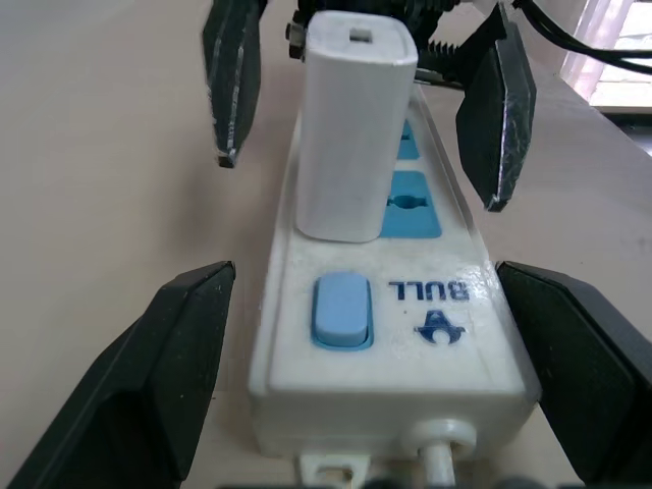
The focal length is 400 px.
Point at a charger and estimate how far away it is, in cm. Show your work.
Position in the image: (350, 122)
Edges: (301, 124), (402, 130)
Apparent size = √((402 − 301)² + (130 − 124)²) = 101 px
Actual size ≈ 2.2 cm
Depth = focal length × actual size / apparent size = 400 × 2.2 / 101 = 8.7 cm
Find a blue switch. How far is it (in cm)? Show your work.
Position in the image: (342, 305)
Edges: (312, 310), (371, 310)
Apparent size = 371 − 312 = 59 px
Actual size ≈ 1.3 cm
Depth = focal length × actual size / apparent size = 400 × 1.3 / 59 = 8.8 cm
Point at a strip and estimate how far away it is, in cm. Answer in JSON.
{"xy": [408, 336], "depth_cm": 8.3}
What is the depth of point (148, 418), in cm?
6.2
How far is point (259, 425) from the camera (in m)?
0.083
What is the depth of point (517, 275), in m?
0.096
